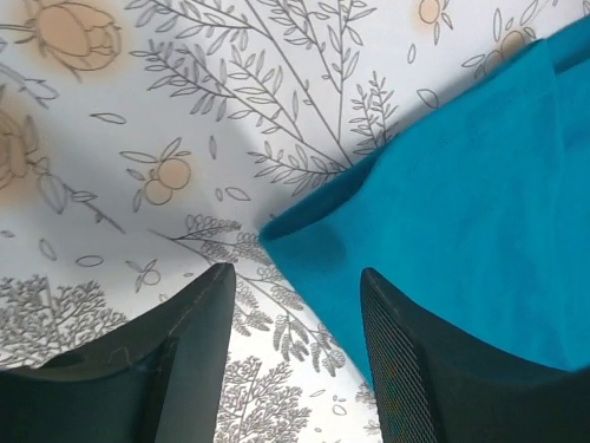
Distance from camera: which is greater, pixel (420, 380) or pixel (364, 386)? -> pixel (364, 386)
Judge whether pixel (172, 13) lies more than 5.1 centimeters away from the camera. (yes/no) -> Yes
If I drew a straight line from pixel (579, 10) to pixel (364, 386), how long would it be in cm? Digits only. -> 18.4
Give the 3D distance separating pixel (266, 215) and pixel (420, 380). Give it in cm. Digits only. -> 9.5
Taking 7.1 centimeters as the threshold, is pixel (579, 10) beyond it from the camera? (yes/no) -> Yes
